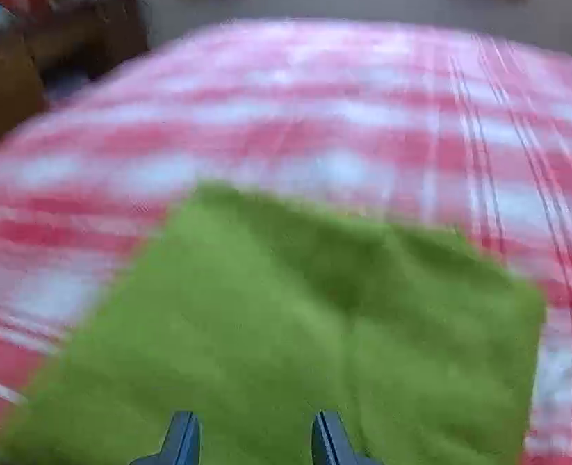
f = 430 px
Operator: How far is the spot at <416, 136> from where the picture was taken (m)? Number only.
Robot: 0.436
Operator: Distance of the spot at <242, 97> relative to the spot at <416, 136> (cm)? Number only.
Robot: 25.5
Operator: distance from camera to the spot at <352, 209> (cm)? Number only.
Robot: 32.3
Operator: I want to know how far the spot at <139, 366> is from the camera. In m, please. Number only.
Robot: 0.166
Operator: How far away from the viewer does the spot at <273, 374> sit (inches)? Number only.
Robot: 6.6
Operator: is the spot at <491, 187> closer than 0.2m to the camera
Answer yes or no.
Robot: No
